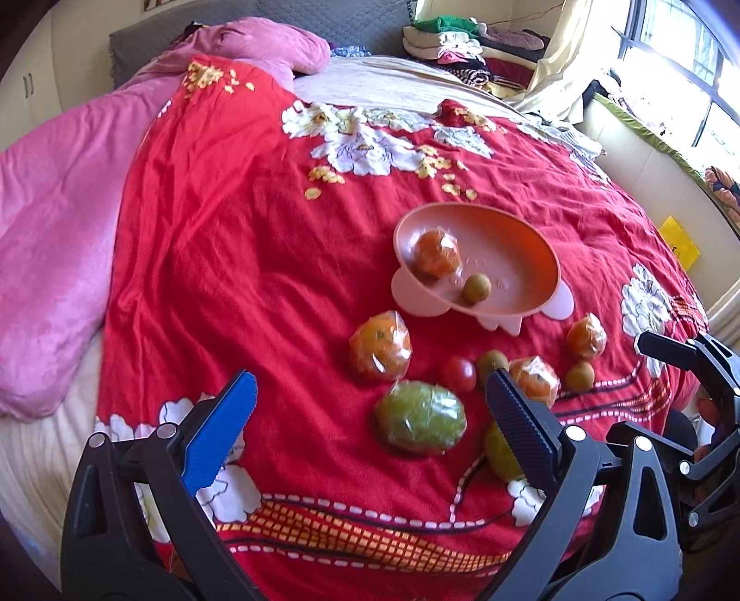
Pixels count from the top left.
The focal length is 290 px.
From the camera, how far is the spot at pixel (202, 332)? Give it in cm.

Close to 18.1 cm.

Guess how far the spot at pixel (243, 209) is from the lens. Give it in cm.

26.8 cm.

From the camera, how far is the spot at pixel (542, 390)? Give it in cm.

Roughly 16.3 cm.

